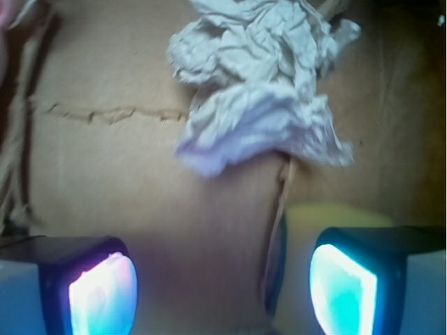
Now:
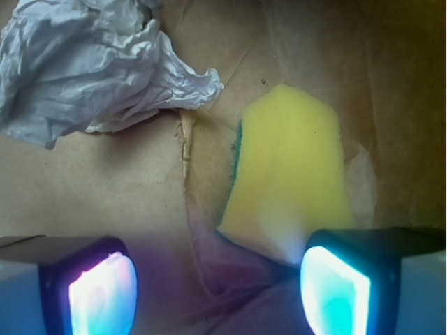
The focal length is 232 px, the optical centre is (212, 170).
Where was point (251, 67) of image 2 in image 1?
[355, 127]
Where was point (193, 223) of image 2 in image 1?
[266, 250]
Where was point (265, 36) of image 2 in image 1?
[376, 103]
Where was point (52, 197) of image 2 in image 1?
[157, 194]
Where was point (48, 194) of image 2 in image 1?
[154, 190]
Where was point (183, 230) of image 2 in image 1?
[256, 254]
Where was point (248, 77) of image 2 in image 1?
[351, 136]
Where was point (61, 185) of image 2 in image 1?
[168, 186]
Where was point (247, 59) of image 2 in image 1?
[355, 119]
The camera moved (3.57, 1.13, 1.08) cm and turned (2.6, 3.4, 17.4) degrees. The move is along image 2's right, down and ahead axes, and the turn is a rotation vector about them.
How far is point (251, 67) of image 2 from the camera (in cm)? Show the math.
In image 1: (355, 127)
Lens distortion: too large to triangulate
Depth ≈ 9.9 cm
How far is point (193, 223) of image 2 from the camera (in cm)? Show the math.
In image 1: (266, 250)
Lens distortion: small
Without the rotation = (266, 250) rotated by (-2.6, -3.4, -17.4) degrees = (275, 243)
Disparity in x = 275 − 193 = 82 px
Pixels from centre = 275 − 212 = 63 px
Depth = (focal length × move right − pixels from centre × move ahead) / disparity = (232 × 3.57 − 63 × 1.08) / 82 = (828.24 − 68.04) / 82 = 760.2 / 82 = 9.3 cm
